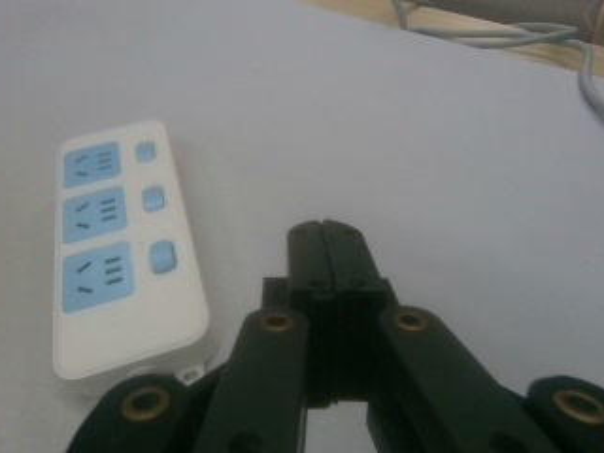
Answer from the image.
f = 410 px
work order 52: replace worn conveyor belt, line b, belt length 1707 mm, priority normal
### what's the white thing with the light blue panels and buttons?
it's a power strip with three sets of outlets and a switch next to each.

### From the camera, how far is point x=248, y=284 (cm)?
23.0 centimeters.

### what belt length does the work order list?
the work order lists a belt length of 1707 mm.

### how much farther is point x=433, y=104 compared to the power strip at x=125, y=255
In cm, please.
12.1 centimeters.

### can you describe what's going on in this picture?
a dark gripper with closed jaws reaches in from the bottom over a plain, pale surface. a white and blue power strip lies to its left. up in the top right corner there's a grey cable and a bit of what looks like wood.

